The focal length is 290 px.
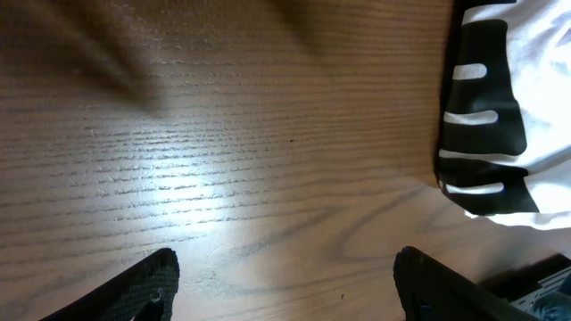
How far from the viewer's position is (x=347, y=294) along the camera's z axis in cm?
26.2

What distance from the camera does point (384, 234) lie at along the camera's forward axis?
9.53 inches

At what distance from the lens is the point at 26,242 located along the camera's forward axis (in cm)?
13.2

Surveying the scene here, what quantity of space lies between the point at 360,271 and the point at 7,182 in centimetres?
24.2

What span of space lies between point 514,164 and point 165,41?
222 mm

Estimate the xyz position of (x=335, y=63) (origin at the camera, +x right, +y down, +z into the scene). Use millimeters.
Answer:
(25, -51, 152)

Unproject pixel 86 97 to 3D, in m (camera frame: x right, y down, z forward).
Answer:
(-0.081, -0.026, 0.116)

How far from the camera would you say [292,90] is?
15.0 cm

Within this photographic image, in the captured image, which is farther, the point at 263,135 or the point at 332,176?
the point at 332,176

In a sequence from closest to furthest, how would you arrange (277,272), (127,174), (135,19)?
(135,19) < (127,174) < (277,272)

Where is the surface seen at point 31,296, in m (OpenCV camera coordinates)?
(-0.130, 0.069, 0.145)

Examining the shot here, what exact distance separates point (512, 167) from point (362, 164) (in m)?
0.10

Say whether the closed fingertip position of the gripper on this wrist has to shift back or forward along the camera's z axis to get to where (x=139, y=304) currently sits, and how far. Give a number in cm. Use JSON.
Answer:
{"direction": "back", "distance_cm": 2.3}

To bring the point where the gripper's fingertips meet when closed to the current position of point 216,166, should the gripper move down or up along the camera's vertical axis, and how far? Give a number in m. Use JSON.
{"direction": "up", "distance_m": 0.031}

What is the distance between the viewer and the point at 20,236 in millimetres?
130

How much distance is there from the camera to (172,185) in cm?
14.8

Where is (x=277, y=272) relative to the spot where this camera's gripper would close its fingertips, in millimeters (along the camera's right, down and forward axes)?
(-6, 47, 115)

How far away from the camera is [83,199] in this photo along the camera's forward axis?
0.13 meters

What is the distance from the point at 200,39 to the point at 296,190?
10.1 centimetres

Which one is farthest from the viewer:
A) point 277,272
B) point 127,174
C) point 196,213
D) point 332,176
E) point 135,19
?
point 277,272

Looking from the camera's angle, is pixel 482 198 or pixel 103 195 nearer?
pixel 103 195

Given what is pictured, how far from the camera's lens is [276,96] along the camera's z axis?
0.15 meters

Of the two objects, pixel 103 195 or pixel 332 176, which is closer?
pixel 103 195

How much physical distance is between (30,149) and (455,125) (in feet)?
0.78

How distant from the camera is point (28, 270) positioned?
0.14 meters

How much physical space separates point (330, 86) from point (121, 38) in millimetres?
100

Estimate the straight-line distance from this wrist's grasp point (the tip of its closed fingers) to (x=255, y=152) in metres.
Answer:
0.07
